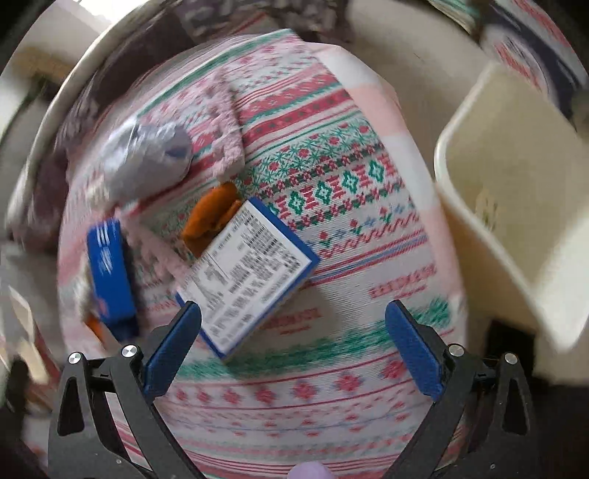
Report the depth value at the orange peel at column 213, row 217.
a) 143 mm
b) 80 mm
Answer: a)
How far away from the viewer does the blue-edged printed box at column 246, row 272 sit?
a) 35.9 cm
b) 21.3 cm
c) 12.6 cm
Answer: c)
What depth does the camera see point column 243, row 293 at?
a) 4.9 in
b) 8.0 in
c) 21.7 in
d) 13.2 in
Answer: a)
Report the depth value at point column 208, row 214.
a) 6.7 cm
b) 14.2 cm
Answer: b)
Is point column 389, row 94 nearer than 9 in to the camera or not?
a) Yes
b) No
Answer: a)
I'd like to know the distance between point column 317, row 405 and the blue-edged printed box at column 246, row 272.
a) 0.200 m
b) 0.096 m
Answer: b)
